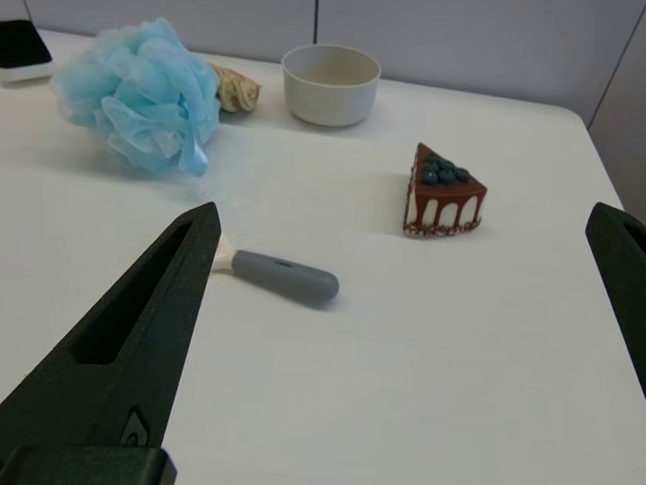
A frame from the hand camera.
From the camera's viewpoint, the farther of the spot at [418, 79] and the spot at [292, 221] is the spot at [418, 79].
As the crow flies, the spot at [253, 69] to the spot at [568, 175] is 440 millimeters.
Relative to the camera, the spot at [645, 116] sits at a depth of 644 millimeters.
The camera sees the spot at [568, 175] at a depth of 543 millimeters.
